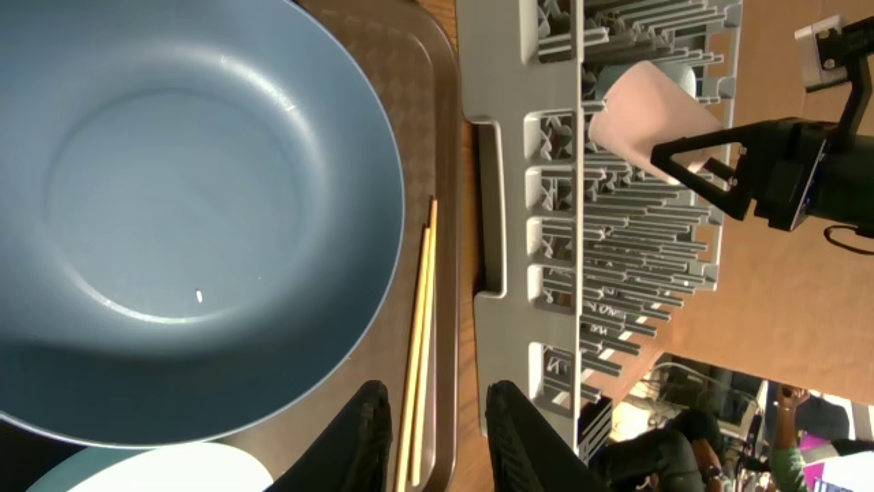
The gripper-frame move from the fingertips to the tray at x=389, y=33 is 34 mm to the left, 70 mm up and 260 mm forward.
